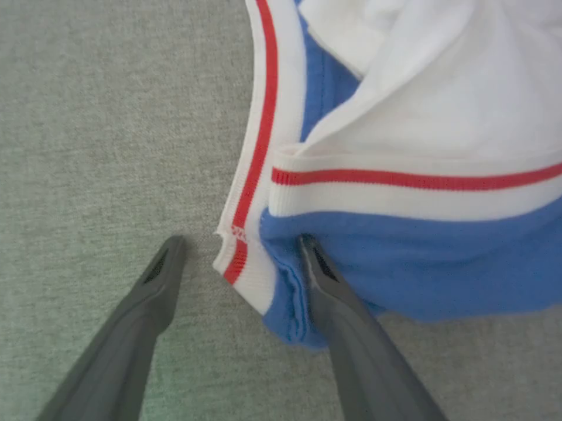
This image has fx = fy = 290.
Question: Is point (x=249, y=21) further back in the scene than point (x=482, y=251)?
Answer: Yep.

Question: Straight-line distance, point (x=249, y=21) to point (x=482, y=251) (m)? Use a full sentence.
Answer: Point (x=482, y=251) lies at a distance from point (x=249, y=21) of about 0.118 m.

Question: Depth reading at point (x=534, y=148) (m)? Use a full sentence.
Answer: The camera sees point (x=534, y=148) at a depth of 0.084 m.

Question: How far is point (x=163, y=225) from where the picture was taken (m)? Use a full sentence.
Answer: The camera sees point (x=163, y=225) at a depth of 0.096 m.

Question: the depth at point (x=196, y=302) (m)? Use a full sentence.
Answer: The camera sees point (x=196, y=302) at a depth of 0.095 m.

